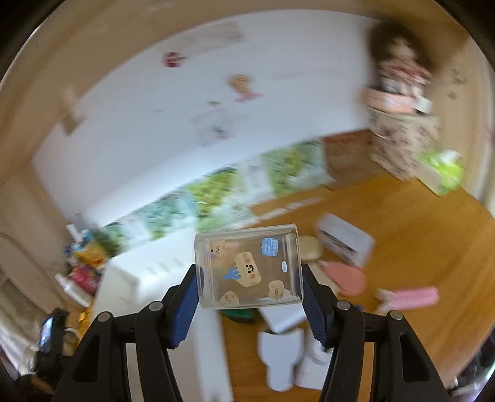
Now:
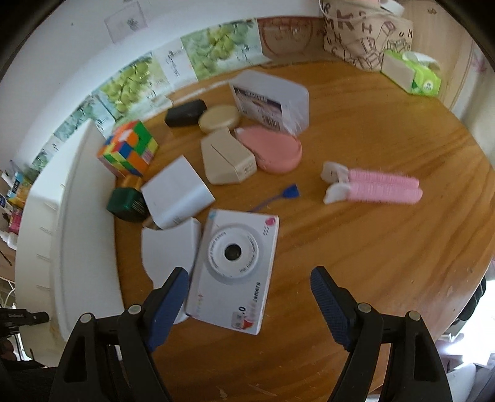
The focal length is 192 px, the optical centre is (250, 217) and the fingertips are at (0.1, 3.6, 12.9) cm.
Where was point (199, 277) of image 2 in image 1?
[306, 364]
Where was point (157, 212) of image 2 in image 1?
[273, 323]
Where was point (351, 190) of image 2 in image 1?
[393, 306]
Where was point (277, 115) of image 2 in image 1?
[351, 256]
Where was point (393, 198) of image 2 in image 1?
[420, 305]
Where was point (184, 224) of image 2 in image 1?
[295, 332]
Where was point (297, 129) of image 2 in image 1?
[364, 264]
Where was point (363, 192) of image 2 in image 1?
[401, 306]
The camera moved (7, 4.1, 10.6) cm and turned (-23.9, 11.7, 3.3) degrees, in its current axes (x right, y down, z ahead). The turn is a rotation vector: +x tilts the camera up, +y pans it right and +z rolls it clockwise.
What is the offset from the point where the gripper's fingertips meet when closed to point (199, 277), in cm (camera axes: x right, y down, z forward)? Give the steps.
Same point in image 1: (306, 364)
Lens distortion: too large to triangulate
Estimated depth ~ 14.0 cm
Right of the camera ~ -4.0 cm
Down from the camera ~ 4.6 cm
Offset = (right, down, depth) - fingertips = (-4.0, 4.6, 14.0) - (0.1, 3.6, 12.9) = (-4.1, 1.0, 1.1) cm
Between the fingers? maybe
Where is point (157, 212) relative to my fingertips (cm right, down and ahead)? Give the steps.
Same point in image 1: (273, 323)
Lens distortion: too large to triangulate
Estimated depth ~ 15.7 cm
Right of the camera ~ -8.4 cm
Down from the camera ~ -0.5 cm
Offset = (right, down, depth) - fingertips = (-8.4, -0.5, 15.7) - (0.1, 3.6, 12.9) = (-8.5, -4.1, 2.8) cm
Between the fingers? no
